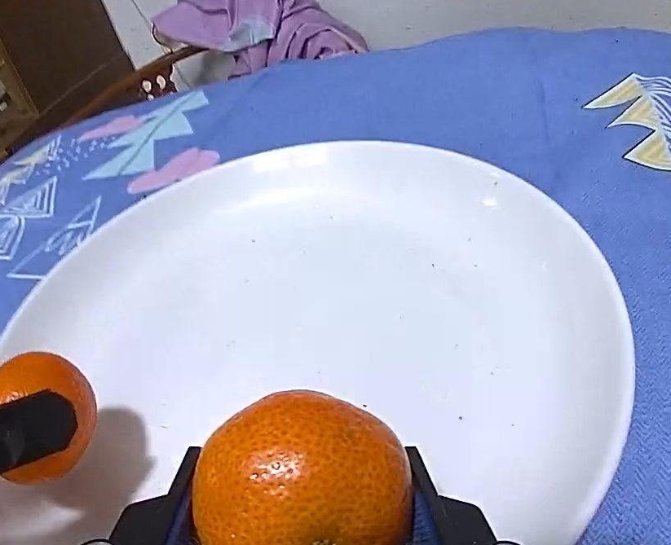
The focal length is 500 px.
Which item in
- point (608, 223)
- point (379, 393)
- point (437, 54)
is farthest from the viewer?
point (437, 54)

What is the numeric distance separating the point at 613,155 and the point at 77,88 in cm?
124.0

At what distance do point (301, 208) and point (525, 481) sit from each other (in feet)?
0.59

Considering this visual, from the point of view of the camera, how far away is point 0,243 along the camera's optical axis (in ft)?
1.25

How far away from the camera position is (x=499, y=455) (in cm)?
14.9

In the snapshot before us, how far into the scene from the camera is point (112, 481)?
164 mm

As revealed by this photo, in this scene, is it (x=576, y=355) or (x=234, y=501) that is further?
(x=576, y=355)

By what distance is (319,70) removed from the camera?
0.44 meters

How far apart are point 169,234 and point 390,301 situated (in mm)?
129

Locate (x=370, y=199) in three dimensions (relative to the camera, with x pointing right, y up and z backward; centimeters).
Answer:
(1.8, 3.7, -25.7)

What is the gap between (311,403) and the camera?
0.10m

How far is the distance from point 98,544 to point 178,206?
0.719 feet

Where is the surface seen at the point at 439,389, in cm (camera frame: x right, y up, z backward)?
(3.8, -4.2, -17.5)

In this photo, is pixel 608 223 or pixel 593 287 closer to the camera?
pixel 593 287

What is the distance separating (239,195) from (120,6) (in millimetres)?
1304

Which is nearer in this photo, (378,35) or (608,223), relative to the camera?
(608,223)

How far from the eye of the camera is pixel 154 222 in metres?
0.26

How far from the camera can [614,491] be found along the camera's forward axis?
136 mm

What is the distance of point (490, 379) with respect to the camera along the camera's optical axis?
17.3 cm

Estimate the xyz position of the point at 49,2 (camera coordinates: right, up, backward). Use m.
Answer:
(-0.703, 0.717, -0.993)

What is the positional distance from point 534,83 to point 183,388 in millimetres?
328

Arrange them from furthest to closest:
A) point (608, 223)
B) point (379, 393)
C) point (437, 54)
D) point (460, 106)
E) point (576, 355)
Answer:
point (437, 54) → point (460, 106) → point (608, 223) → point (379, 393) → point (576, 355)

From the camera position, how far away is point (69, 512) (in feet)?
0.49
